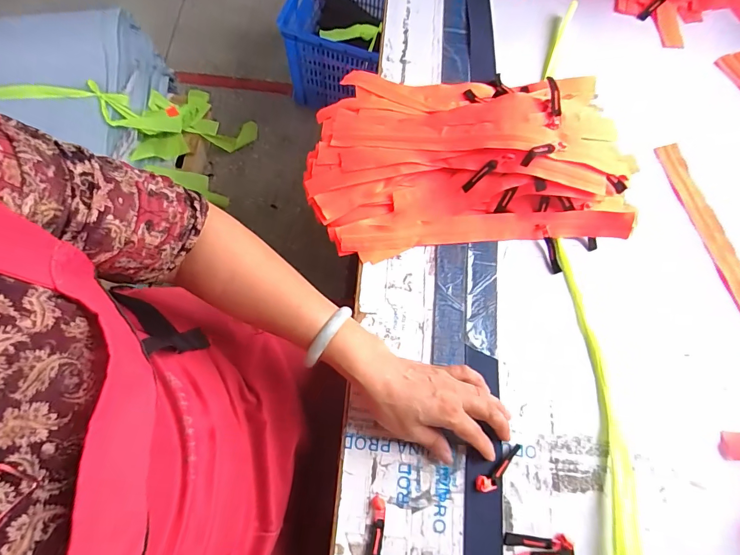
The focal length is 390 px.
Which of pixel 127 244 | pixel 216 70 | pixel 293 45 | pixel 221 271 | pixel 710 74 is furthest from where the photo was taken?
pixel 216 70

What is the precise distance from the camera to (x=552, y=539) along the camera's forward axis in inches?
14.95

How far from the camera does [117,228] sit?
10.79 inches

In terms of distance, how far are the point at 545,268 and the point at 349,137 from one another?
0.295 m

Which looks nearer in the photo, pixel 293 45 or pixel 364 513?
pixel 364 513

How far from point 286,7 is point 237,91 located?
34.5 centimetres

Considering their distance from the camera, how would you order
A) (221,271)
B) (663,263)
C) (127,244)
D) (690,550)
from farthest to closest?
(663,263) → (690,550) → (221,271) → (127,244)

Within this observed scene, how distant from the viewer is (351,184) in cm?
47.1

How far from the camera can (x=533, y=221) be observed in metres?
0.477

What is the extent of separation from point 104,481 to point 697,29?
3.009 ft

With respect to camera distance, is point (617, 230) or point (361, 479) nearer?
point (361, 479)

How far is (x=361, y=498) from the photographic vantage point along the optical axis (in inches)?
15.12

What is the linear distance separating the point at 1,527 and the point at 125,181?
21.7cm

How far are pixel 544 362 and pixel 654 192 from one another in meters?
0.282

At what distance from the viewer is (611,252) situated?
484mm

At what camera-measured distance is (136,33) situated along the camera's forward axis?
1147 mm

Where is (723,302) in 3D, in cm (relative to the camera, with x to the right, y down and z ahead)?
(42.7, 3.0, 46.8)

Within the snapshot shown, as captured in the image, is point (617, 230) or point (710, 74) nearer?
point (617, 230)

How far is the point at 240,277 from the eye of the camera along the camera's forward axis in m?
0.349

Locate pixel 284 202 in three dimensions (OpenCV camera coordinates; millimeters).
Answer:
(-295, -259, 1330)

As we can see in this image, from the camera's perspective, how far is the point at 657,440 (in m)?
0.421

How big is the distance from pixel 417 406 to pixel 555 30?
637 millimetres

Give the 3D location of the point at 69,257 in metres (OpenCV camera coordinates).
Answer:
(-0.190, -0.013, 0.245)
